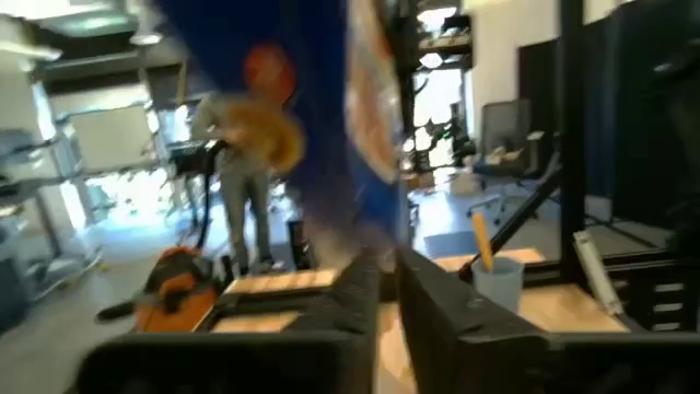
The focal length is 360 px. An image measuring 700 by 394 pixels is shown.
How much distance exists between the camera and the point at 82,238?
4019 mm

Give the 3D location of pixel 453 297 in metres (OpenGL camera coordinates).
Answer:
(0.020, -0.019, -0.071)

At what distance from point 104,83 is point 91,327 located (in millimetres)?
2936

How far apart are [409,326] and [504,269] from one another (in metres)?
0.587

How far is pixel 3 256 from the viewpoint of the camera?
9.209 feet

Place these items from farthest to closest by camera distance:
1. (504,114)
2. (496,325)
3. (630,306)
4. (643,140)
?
(504,114)
(643,140)
(630,306)
(496,325)

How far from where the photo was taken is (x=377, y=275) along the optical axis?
0.084 m

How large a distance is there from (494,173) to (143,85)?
4096 mm

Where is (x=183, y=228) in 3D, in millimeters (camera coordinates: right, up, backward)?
(-2117, -344, -4392)

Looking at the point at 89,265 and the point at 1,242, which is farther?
the point at 89,265

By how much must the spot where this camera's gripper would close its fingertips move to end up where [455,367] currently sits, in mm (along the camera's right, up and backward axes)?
(7, -9, 51)

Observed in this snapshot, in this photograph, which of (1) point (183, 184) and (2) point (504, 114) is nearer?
(2) point (504, 114)

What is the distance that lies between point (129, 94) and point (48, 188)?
1.330 meters

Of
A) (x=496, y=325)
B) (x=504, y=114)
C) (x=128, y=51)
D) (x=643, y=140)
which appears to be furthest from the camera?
(x=128, y=51)

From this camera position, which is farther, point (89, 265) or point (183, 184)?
point (183, 184)

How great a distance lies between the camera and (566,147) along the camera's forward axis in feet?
2.074

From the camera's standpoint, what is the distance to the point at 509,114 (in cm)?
353.6

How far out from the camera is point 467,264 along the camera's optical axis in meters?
0.694

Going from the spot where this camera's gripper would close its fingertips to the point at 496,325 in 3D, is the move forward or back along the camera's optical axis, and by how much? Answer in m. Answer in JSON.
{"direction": "back", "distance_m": 0.050}

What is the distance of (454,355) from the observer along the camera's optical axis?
0.191 ft

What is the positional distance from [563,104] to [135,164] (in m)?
4.668

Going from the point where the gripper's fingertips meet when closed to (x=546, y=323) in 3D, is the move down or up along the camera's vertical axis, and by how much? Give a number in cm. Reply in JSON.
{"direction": "down", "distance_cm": 18.6}

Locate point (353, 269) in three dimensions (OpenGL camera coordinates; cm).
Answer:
(0.0, -1.7, -8.6)

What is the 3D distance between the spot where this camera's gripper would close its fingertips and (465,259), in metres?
0.793

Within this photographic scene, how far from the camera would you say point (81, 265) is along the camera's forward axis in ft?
11.699

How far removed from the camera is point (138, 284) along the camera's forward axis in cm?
308.9

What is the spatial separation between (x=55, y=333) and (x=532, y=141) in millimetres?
4265
